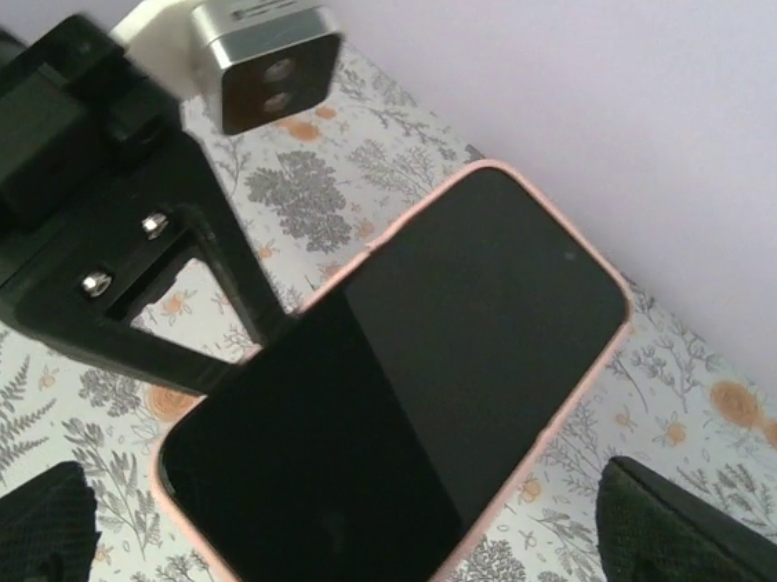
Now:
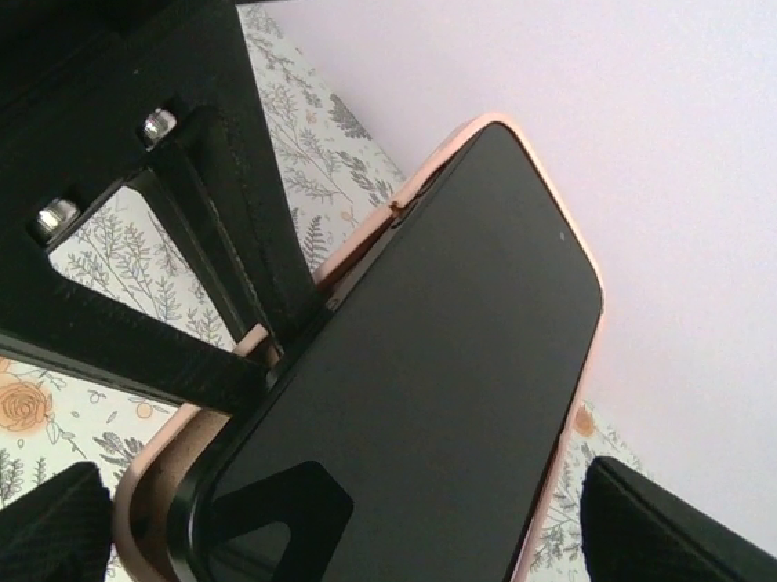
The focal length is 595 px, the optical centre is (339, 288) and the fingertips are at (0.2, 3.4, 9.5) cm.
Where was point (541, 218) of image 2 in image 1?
[541, 242]
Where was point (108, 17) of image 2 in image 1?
[116, 170]
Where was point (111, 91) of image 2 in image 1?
[121, 209]
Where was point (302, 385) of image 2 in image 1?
[265, 376]
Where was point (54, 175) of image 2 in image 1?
[88, 259]
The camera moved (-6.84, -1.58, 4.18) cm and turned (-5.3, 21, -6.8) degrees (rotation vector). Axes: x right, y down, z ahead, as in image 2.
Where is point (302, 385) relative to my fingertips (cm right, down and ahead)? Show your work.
In image 1: (265, 376)
Lens distortion: small
Without the rotation = (265, 376) rotated by (5.3, -21, 6.8) degrees = (15, 303)
Disparity in x = 15 - 302 = -287 px
Pixels from centre = 15 - 339 = -324 px
Depth = (focal length * move right - pixels from centre * move ahead) / disparity = (595 * (-6.84) - (-324) * 4.18) / (-287) = (-4069.8 - (-1354.32)) / (-287) = -2715.48 / (-287) = 9.5 cm
Right of the camera = (x - centre x) * depth / focal length = (302 - 339) * 9.5 / 595 = -0.6 cm
Down from the camera = (y - centre y) * depth / focal length = (385 - 288) * 9.5 / 595 = 1.5 cm
Offset = (right, down, depth) - fingertips = (-0.6, 1.5, 9.5) - (0.2, 3.4, 9.5) = (-0.8, -1.9, 0.0) cm
Between the fingers? maybe
